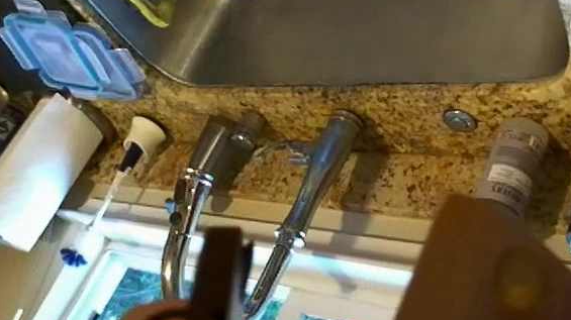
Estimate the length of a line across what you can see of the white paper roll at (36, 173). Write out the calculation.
Real size: about 14.0 cm
Endpoints: (4, 152), (66, 194)
Size in pixels = sqrt((66 - 4)^2 + (194 - 152)^2) = 75 px
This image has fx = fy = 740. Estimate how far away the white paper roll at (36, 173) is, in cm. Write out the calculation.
Depth = focal length * real size / size in pixels = 740 * 14.0 / 75 = 138.1 cm
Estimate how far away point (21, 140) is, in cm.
144.9
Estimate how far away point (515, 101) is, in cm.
91.2
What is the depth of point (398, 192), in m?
1.09
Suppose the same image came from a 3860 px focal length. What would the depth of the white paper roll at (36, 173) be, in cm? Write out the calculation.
Depth = focal length * real size / size in pixels = 3860 * 14.0 / 75 = 720.5 cm
